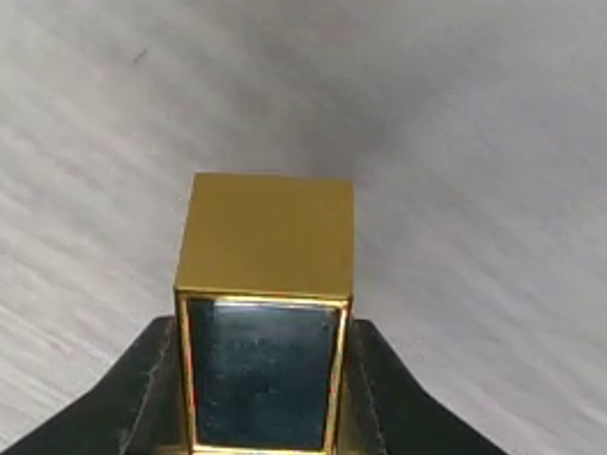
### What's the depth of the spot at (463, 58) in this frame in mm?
About 155 mm from the camera.

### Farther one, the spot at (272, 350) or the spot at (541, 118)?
the spot at (541, 118)

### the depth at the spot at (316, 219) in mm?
Somewhere near 123 mm.

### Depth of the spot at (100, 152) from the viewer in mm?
About 165 mm.

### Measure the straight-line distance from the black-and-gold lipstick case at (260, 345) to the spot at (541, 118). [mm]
Roughly 73 mm in a straight line.

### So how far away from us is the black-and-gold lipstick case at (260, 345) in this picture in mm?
I'd say 119 mm.

